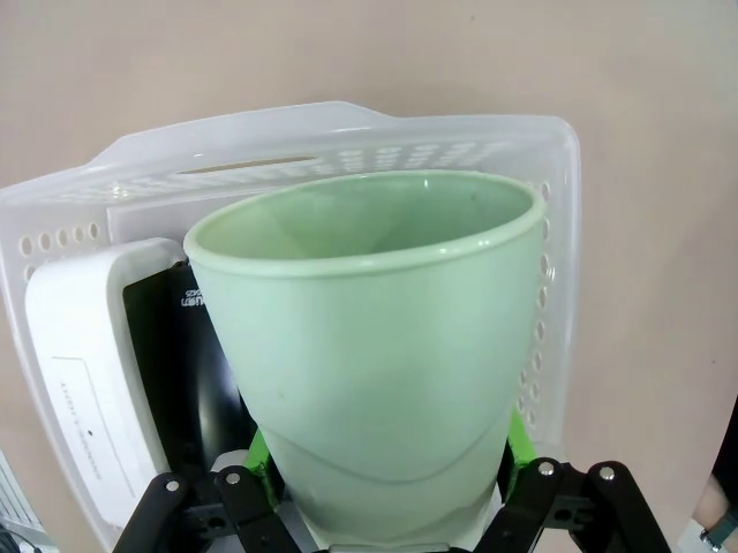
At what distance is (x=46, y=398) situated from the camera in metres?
0.14

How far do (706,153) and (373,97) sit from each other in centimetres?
20.5

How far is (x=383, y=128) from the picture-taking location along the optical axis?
0.378 feet

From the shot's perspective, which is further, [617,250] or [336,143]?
[617,250]

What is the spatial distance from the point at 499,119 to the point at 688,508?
14.86 inches

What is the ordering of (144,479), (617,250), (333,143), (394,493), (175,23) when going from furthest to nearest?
(617,250)
(175,23)
(144,479)
(333,143)
(394,493)

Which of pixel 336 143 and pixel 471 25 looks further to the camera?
pixel 471 25

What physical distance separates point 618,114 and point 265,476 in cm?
23.0

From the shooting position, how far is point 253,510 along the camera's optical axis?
0.275 ft

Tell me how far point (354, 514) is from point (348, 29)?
0.20m

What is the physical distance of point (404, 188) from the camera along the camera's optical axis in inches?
4.72

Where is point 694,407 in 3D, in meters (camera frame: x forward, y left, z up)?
(0.227, -0.234, -0.087)

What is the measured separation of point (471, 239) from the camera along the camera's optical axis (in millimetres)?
62

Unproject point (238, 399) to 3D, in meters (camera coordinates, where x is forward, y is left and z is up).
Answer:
(0.164, 0.055, -0.047)

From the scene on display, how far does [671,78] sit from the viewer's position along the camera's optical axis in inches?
6.95

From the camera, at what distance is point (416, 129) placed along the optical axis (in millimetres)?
116

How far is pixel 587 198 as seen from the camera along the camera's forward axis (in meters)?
0.19

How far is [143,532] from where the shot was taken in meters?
0.07

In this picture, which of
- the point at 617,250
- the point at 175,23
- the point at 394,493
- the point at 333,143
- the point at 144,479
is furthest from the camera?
the point at 617,250

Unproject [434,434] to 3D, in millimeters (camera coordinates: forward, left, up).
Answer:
(78, -13, -29)

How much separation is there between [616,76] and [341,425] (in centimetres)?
22.1

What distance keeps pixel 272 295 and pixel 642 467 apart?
303 mm

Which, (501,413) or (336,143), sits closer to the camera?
(501,413)
